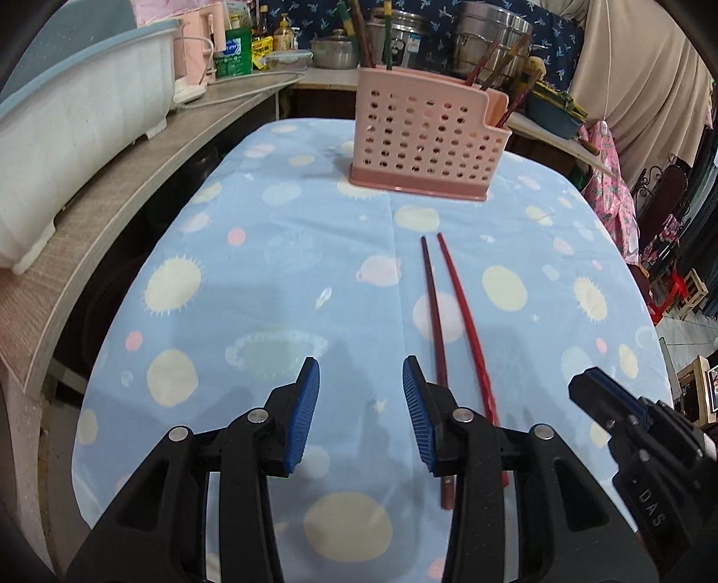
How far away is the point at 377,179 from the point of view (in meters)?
0.312

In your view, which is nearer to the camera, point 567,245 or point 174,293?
point 174,293

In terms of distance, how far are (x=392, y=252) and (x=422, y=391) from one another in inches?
7.06

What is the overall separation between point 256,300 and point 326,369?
81 millimetres

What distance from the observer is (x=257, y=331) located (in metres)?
0.197

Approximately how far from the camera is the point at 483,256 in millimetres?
264

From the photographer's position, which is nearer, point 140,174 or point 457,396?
point 457,396

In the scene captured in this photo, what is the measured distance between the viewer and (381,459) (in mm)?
152

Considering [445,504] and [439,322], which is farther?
[439,322]

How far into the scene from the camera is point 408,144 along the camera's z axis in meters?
0.271

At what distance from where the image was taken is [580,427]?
16.1 cm

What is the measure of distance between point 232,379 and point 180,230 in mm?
186

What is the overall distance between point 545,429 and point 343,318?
16.6cm

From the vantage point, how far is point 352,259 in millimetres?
246

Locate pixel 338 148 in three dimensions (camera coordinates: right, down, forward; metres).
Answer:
(-0.033, -0.215, 0.377)

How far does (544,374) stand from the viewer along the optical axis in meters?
0.192

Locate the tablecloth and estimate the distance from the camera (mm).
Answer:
[269,269], 232 mm

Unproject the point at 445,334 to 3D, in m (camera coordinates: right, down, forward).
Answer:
(0.067, 0.034, 0.209)
